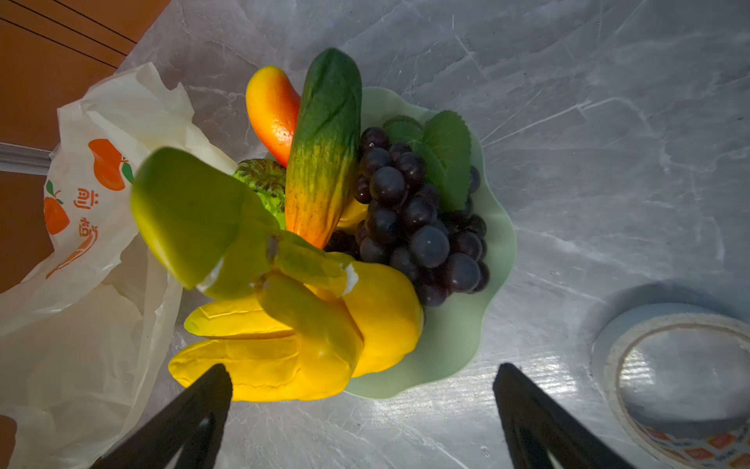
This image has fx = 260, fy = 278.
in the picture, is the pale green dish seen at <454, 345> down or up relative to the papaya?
down
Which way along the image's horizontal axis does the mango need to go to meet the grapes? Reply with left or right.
right
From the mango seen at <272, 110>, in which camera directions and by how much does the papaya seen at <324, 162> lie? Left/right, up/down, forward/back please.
right: 0.042 m, then down: 0.042 m, then back: 0.027 m
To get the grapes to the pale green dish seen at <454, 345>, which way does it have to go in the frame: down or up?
down
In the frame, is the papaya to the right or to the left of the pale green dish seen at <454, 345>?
left
